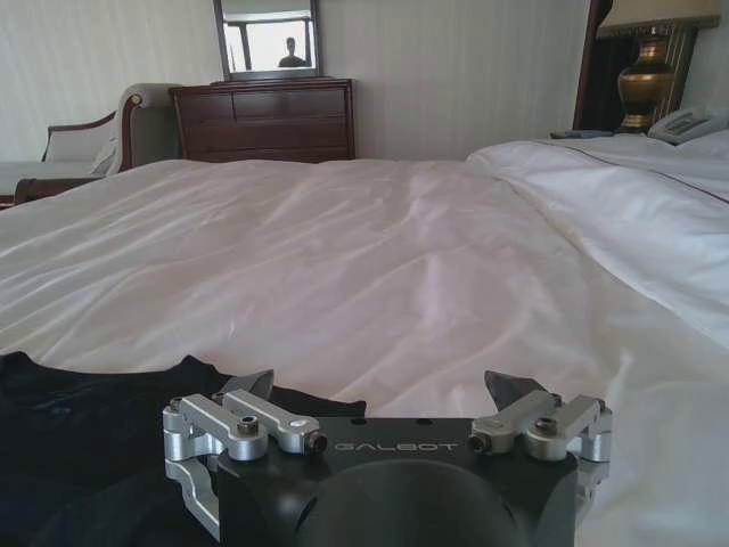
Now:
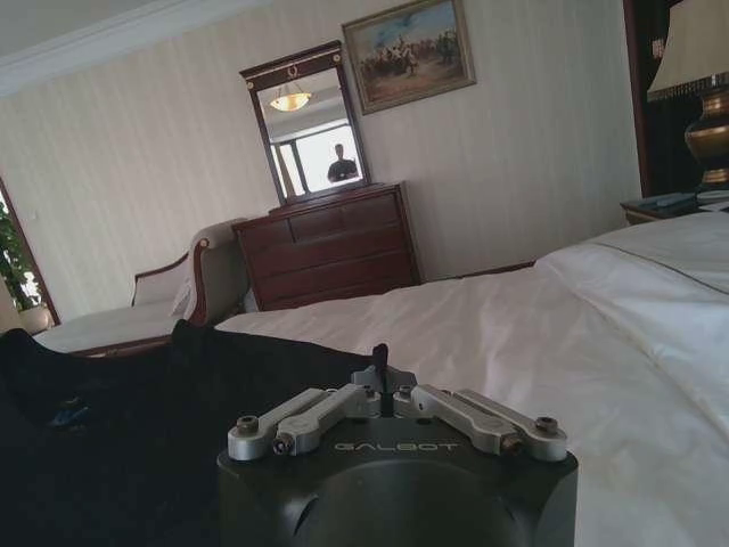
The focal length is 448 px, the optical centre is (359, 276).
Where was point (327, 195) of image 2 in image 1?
[275, 78]
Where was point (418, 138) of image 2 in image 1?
[378, 37]
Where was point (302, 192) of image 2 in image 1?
[248, 71]
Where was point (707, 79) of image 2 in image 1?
[650, 25]
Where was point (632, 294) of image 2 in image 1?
[542, 170]
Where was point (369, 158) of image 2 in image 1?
[325, 49]
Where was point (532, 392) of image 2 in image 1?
[447, 214]
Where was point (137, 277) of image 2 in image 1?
[51, 130]
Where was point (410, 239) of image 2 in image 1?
[353, 139]
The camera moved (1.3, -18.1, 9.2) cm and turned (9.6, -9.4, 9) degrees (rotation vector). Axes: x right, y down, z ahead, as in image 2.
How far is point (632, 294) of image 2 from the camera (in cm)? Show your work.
In image 1: (542, 170)
Lens distortion: small
With the camera's turn undone = (542, 170) rotated by (-9.6, 9.4, -9) degrees = (612, 207)
Parallax in y = 207 − 294 = -87 px
Pixels from centre = 207 − 276 = -69 px
Depth = (focal length × move down − pixels from centre × move ahead) ÷ parallax = (448 × (-18.1) − (-69) × 9.2) ÷ (-87) = (-8108.8 − (-634.8)) ÷ (-87) = -7474 ÷ (-87) = 85.9 cm
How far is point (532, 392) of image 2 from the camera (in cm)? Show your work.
In image 1: (447, 214)
Lens distortion: small
With the camera's turn undone = (447, 214) rotated by (-9.6, 9.4, -9) degrees = (519, 269)
Parallax in y = 269 − 392 = -123 px
Pixels from centre = 269 − 276 = -7 px
Depth = (focal length × move down − pixels from centre × move ahead) ÷ parallax = (448 × (-18.1) − (-7) × 9.2) ÷ (-123) = (-8108.8 − (-64.4)) ÷ (-123) = -8044.4 ÷ (-123) = 65.4 cm
